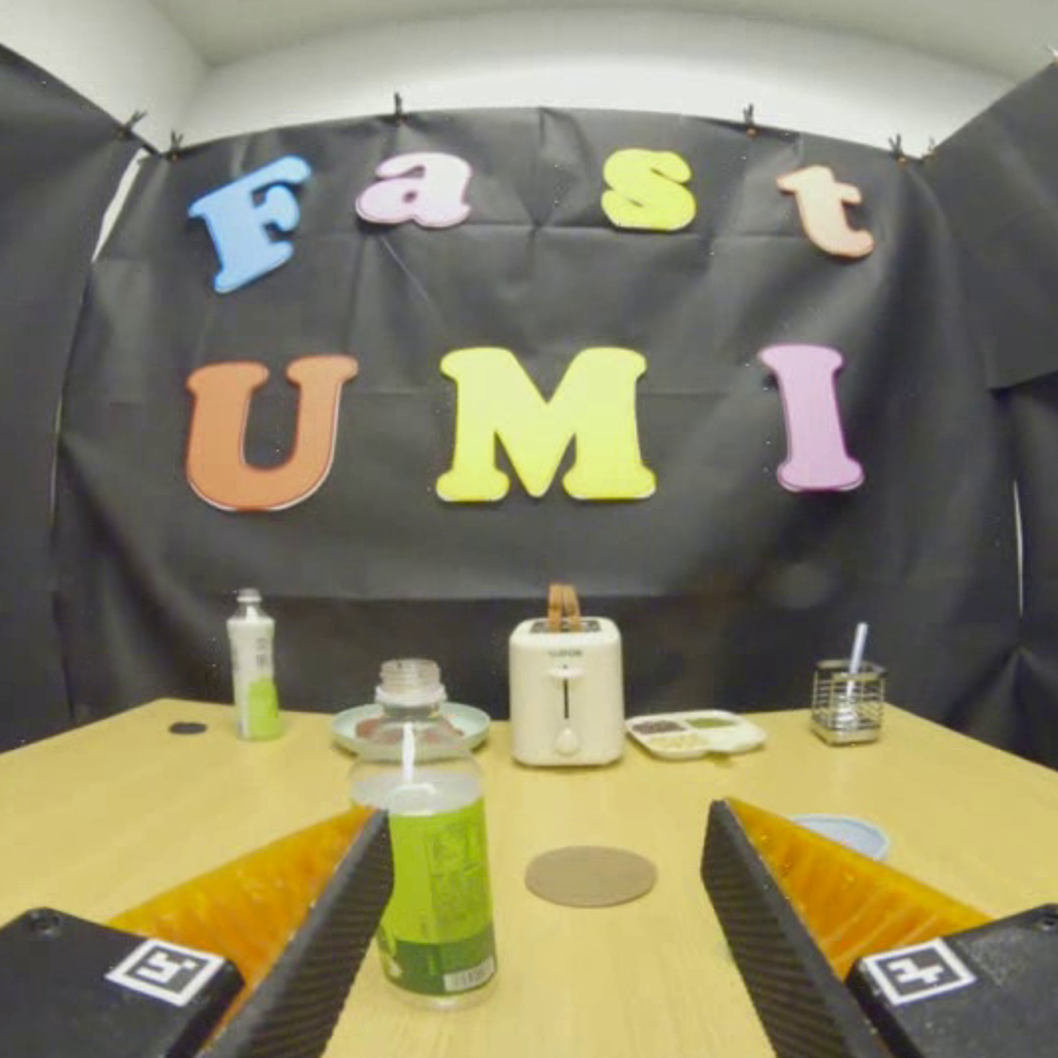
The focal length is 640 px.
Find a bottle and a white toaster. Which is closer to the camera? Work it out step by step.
Bottle: pixel (430, 862), depth ≈ 23.4 cm
White toaster: pixel (563, 691), depth ≈ 67.6 cm
Depths: 23.4 < 67.6
Closer: bottle
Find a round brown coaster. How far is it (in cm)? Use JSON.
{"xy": [589, 876], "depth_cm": 39.4}
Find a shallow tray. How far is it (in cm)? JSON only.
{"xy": [697, 736], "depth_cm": 72.4}
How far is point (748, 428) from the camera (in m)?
1.009
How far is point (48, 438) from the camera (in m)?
0.884
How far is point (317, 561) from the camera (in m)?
0.979
